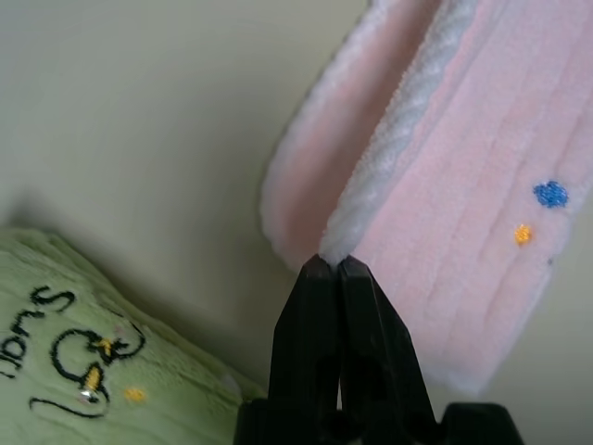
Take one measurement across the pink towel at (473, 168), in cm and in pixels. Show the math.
Actual size: about 12.8 cm
Edge pixels: (317, 84), (571, 221)
Apparent size = sqrt((571 - 317)^2 + (221 - 84)^2) = 289 px
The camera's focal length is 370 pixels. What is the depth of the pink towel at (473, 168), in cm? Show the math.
Distance from the camera = focal length * actual size / apparent size = 370 * 12.8 / 289 = 16.4 cm
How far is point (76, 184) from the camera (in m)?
0.190
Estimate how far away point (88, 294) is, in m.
0.151
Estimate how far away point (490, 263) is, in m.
0.161
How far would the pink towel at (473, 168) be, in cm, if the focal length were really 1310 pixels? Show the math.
Distance from the camera = focal length * actual size / apparent size = 1310 * 12.8 / 289 = 58.0 cm
